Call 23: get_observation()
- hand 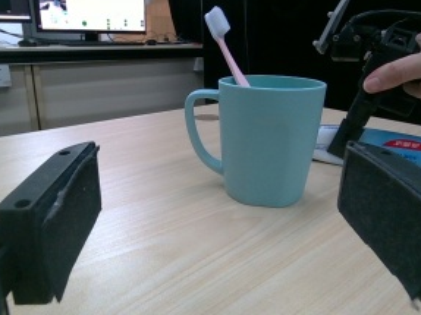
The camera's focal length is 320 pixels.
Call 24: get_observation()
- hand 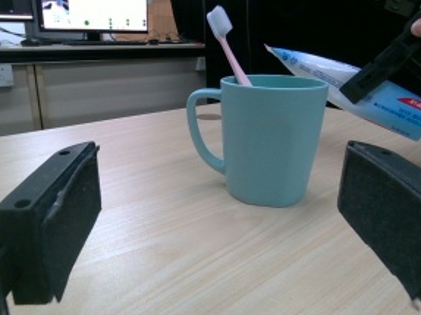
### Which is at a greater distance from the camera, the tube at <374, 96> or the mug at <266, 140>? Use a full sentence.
Of the pair the tube at <374, 96> and the mug at <266, 140>, the one farther out is the tube.

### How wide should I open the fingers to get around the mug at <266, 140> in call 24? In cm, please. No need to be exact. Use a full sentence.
The mug at <266, 140> in call 24 is approximately 11 centimeters in width.

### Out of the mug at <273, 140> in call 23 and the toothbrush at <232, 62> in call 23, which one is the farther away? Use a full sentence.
When the mug at <273, 140> in call 23 and the toothbrush at <232, 62> in call 23 are compared by camera distance, the farther is the toothbrush.

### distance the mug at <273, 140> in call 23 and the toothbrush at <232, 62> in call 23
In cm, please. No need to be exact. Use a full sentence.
The mug at <273, 140> in call 23 and the toothbrush at <232, 62> in call 23 sit about 9 centimeters from each other.

